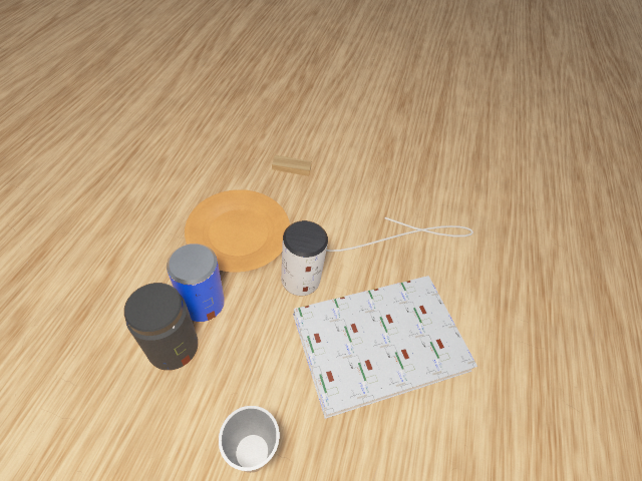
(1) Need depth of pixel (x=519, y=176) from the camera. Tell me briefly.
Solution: 35.6 in, roughly.
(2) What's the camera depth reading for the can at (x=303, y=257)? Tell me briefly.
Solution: Maybe 22.9 in.
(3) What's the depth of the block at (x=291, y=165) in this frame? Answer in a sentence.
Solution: The block at (x=291, y=165) sits about 32.7 in away.
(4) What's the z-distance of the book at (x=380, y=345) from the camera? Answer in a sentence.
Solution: It's roughly 24.2 in from the lens.
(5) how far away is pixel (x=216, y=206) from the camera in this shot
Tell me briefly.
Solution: 29.7 in.
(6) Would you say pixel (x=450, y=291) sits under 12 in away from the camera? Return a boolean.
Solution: false
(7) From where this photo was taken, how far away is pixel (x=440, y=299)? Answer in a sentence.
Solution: Its depth is about 26.5 in.
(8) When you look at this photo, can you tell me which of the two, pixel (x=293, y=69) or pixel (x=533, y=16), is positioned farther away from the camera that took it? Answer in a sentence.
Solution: The farther one is pixel (x=533, y=16).
